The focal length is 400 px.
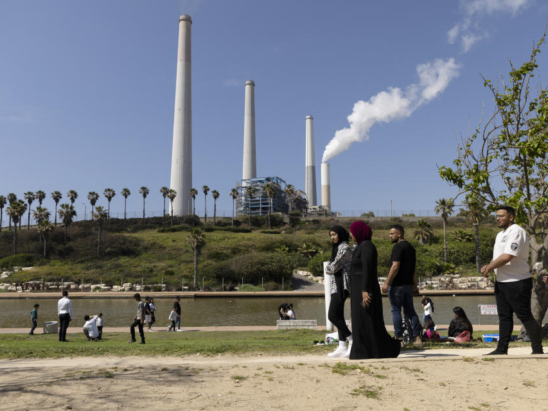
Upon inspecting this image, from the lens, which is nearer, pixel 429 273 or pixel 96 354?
pixel 96 354

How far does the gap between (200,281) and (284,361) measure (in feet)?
139

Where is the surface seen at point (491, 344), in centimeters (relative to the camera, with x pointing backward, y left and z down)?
(-812, -429, 275)

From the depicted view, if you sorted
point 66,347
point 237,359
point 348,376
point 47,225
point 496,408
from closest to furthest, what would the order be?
1. point 496,408
2. point 348,376
3. point 237,359
4. point 66,347
5. point 47,225

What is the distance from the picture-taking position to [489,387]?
15.5ft

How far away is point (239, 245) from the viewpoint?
6151cm

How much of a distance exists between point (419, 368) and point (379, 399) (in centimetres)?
128

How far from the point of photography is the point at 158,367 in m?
5.90

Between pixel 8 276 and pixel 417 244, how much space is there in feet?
180

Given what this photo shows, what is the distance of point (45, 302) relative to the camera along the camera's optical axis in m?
33.7

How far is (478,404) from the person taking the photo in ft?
13.9

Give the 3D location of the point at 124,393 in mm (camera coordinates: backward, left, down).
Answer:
(-4614, 1735, 2177)

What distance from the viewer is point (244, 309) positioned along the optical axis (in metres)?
28.8

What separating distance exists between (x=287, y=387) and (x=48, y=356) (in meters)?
5.74

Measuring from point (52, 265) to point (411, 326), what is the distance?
59233mm

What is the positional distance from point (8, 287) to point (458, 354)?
52.8 meters

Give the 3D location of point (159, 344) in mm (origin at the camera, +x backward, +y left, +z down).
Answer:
(-10385, 2992, 3618)

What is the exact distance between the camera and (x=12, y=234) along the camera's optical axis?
70.8m

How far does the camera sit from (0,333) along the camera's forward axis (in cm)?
1613

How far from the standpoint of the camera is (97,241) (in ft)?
219

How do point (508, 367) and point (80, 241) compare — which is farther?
point (80, 241)

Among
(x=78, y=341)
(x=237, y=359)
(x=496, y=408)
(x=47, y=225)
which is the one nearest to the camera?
(x=496, y=408)

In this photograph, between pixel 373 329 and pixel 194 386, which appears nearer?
pixel 194 386
